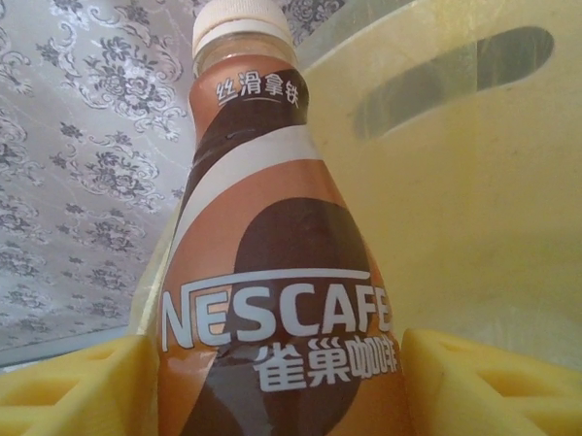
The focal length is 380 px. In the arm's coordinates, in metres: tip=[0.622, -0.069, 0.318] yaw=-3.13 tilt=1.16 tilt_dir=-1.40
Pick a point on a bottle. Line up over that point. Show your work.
Bottle: at (278, 346)
Going straight down, the gripper lands at: (276, 349)
Error right in the image ≈ 0.008 m
Error up in the image ≈ -0.007 m
Image right, in the arm's axes = (cos(yaw), sin(yaw)) = (cos(-3.13), sin(-3.13)) = (-1.000, -0.012)
Image up, in the arm's axes = (-sin(yaw), cos(yaw)) = (0.012, -1.000)
Move = error right × image right + error up × image up = 0.008 × (-1.000, -0.012) + (-0.007) × (0.012, -1.000) = (-0.008, 0.007) m
New position = tip + move = (0.622, -0.069) + (-0.008, 0.007) = (0.614, -0.062) m
Length of the move = √((-0.008)² + 0.007²) = 0.011 m
Lined up before moving (within 0.02 m)? 0.011 < 0.02, so yes
